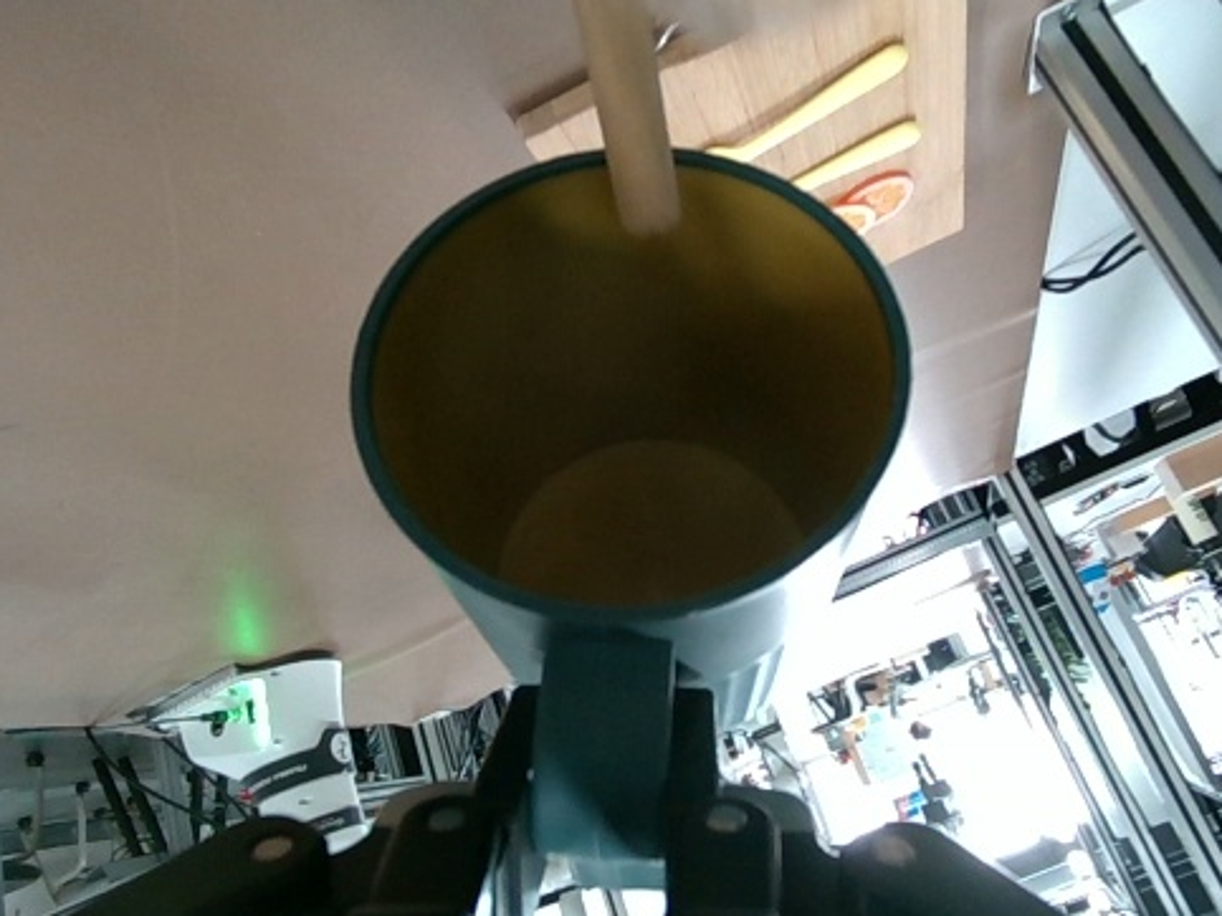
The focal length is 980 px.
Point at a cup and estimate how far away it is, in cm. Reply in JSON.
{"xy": [631, 436], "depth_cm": 19.9}
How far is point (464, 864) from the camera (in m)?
0.110
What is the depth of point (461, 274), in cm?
15.4
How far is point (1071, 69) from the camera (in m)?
0.573
